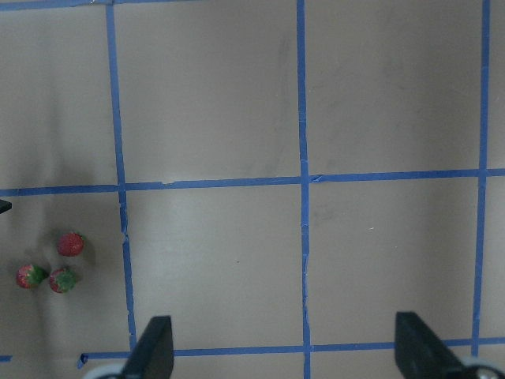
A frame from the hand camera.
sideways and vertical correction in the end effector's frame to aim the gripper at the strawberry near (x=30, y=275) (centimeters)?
left: 30.5 centimeters; down: 8.5 centimeters
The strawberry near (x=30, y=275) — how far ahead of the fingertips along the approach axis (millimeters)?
303 millimeters
